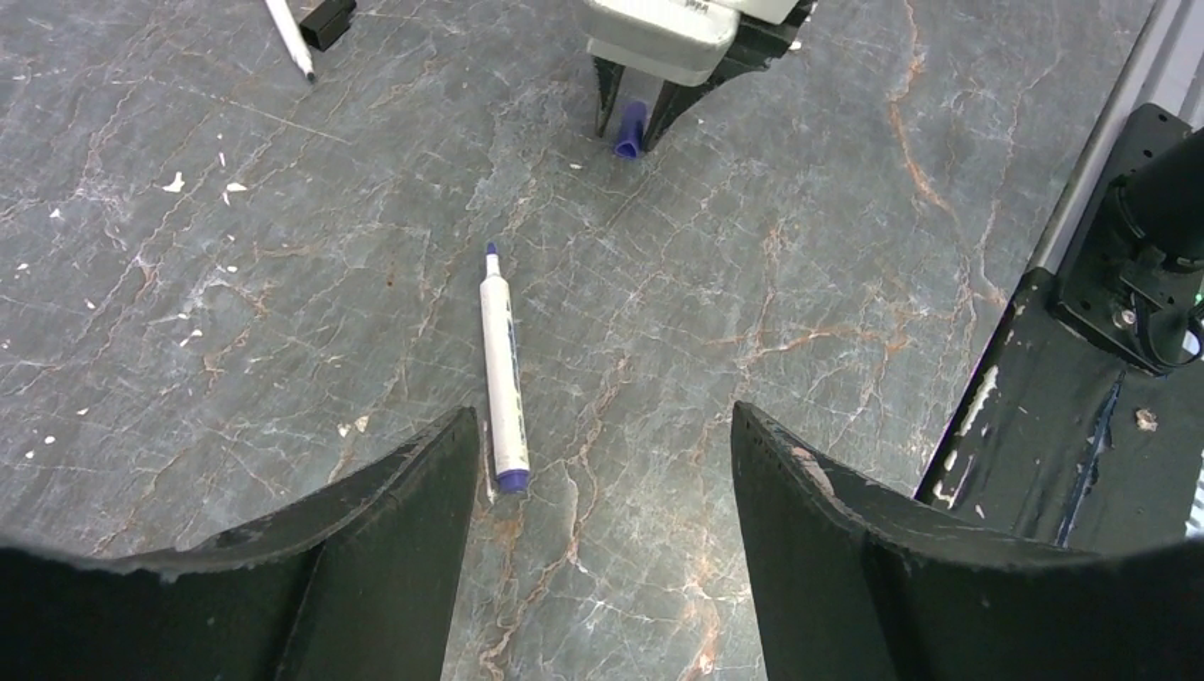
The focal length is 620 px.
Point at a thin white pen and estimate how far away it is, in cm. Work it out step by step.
Pixel: (503, 372)
Edge pixels: (493, 243), (513, 493)
Span in the image = √((513 - 493)² + (493 - 243)²) = 251 px
Actual span ≈ 11.3 cm
Depth = focal length · actual span / span in the image = 620 · 11.3 / 251 = 27.9 cm
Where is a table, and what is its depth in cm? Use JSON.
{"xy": [212, 283], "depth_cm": 26.0}
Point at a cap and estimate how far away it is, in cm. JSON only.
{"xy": [628, 135], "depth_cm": 31.6}
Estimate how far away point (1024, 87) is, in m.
0.400
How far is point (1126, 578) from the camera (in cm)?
3.9
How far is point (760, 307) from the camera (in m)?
0.301
